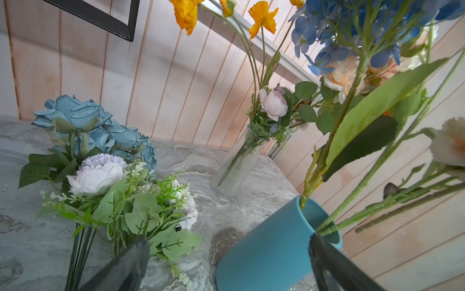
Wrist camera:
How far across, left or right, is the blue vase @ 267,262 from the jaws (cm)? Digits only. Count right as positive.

+5.6

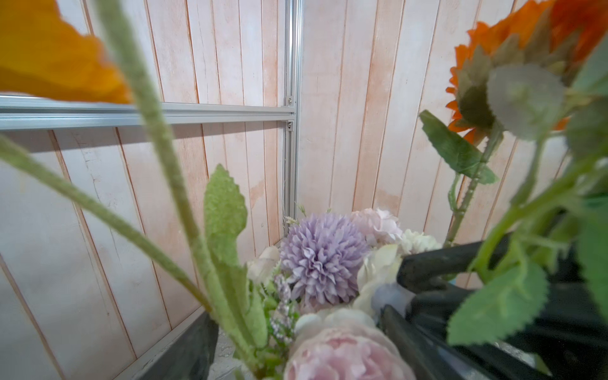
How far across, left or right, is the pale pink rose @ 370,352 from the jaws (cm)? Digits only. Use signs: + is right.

+2.9

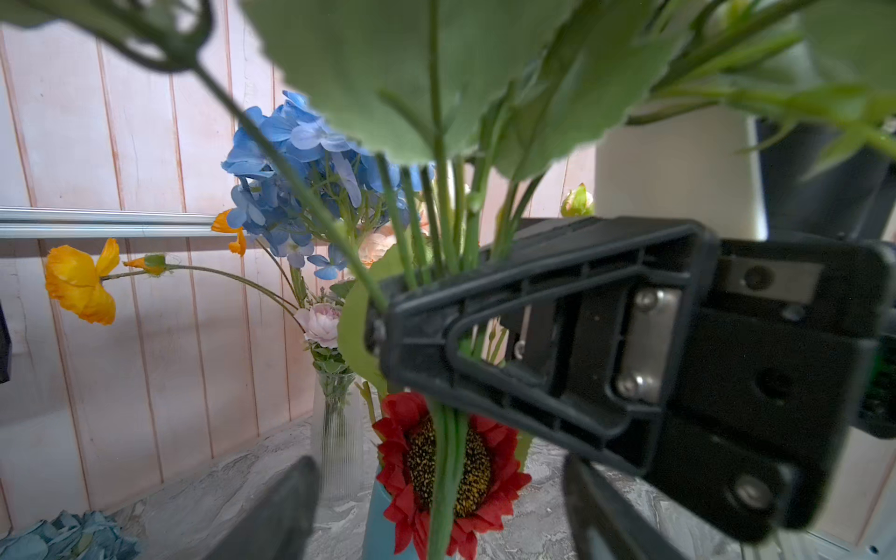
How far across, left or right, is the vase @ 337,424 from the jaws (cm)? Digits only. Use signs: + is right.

-14.8

